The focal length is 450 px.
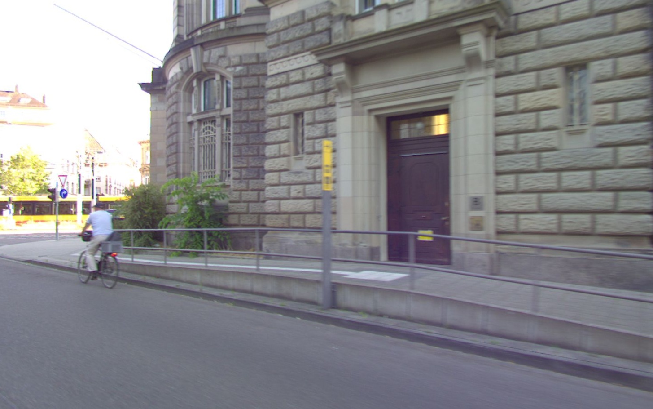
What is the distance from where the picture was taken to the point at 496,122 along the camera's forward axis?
27.0 ft

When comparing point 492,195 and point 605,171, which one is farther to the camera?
point 492,195

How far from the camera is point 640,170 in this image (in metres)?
7.11

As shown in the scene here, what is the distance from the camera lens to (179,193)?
42.6 feet

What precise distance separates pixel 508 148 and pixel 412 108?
2094 mm

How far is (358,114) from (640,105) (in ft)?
15.9

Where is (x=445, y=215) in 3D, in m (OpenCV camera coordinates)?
(2.47, 0.21, 9.54)

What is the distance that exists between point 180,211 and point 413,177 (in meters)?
7.10

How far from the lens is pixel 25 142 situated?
210 feet

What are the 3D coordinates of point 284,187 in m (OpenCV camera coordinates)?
(-1.05, -0.40, 11.00)

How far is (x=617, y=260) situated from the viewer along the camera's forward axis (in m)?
7.21

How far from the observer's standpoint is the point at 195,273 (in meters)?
8.69

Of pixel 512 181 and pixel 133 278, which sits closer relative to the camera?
pixel 512 181

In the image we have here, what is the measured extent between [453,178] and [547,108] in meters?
2.21

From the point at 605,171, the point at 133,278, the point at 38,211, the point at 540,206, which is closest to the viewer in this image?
the point at 605,171

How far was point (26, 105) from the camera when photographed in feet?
215

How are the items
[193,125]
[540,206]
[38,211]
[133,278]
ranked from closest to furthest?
1. [540,206]
2. [133,278]
3. [193,125]
4. [38,211]

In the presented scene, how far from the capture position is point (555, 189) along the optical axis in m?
7.82

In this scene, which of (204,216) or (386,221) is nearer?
(386,221)

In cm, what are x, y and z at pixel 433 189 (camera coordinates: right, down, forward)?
(225, -31, 965)

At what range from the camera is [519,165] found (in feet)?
26.4

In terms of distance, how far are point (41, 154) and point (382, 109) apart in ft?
231

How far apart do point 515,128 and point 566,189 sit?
51.3 inches
